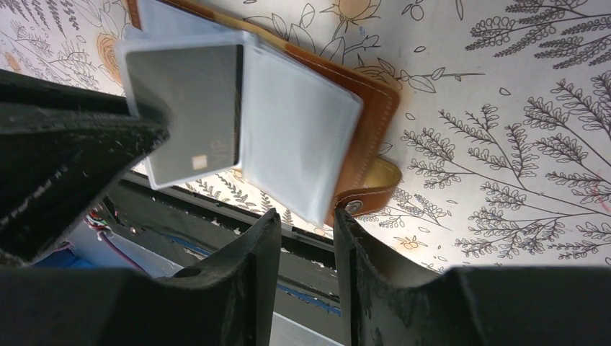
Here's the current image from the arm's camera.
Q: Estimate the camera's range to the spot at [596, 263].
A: 0.141 m
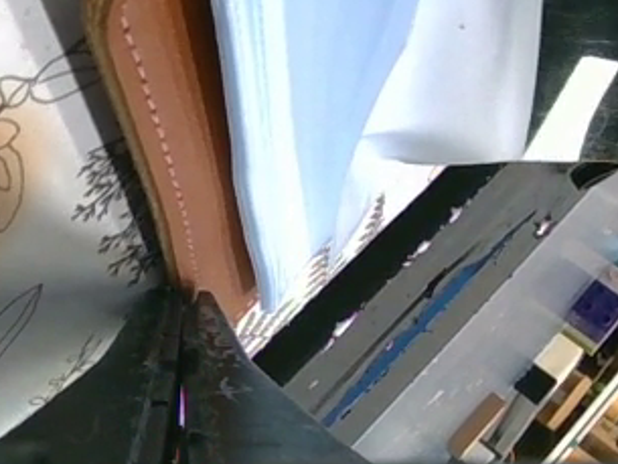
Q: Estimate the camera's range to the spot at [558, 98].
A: 0.170 m
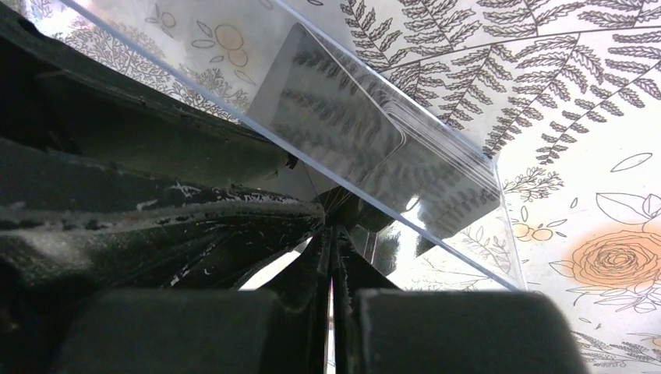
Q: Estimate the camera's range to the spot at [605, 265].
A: 0.158 m
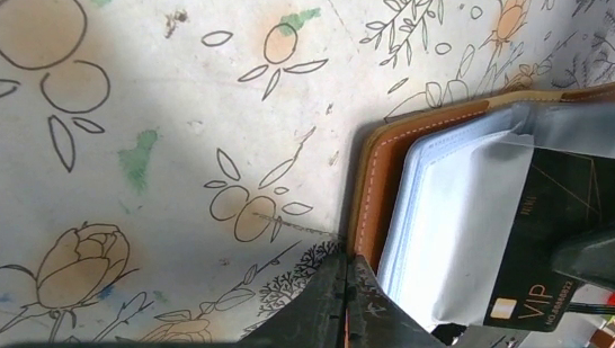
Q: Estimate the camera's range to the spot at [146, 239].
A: 0.102 m
